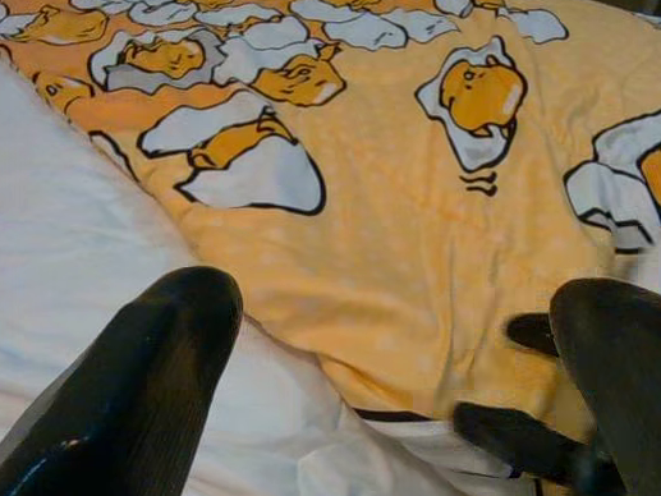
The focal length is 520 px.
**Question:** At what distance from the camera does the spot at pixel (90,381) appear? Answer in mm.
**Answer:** Estimated at 64 millimetres.

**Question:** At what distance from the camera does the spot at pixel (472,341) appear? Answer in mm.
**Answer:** Estimated at 322 millimetres.

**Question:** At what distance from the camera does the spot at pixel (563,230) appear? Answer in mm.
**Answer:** Estimated at 403 millimetres.

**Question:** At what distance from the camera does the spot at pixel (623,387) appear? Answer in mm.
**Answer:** Estimated at 77 millimetres.

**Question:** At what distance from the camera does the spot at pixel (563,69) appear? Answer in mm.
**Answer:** Estimated at 597 millimetres.

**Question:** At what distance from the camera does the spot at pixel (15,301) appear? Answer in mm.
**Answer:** Estimated at 368 millimetres.

